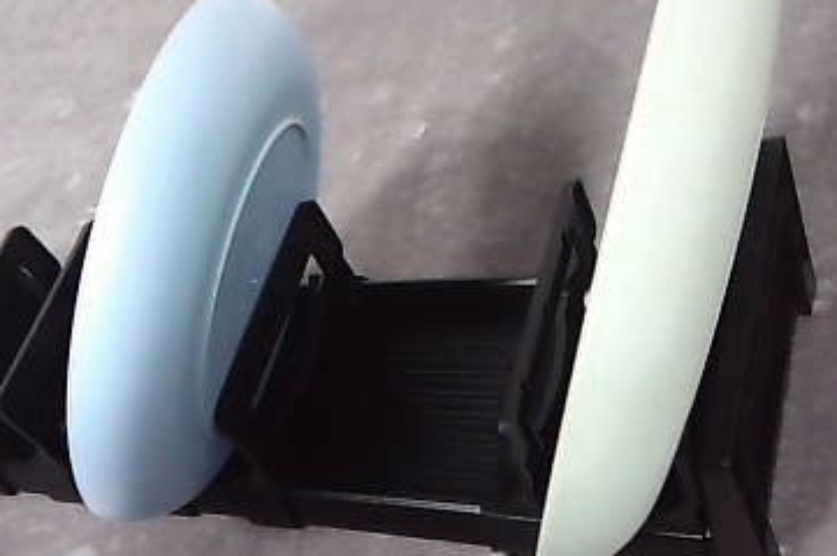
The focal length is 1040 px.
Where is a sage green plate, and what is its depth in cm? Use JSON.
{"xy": [659, 228], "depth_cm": 21.4}
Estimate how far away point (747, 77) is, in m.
0.22
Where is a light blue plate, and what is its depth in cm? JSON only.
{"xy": [198, 253], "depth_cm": 31.2}
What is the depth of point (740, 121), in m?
0.22
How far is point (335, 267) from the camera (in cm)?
44.7
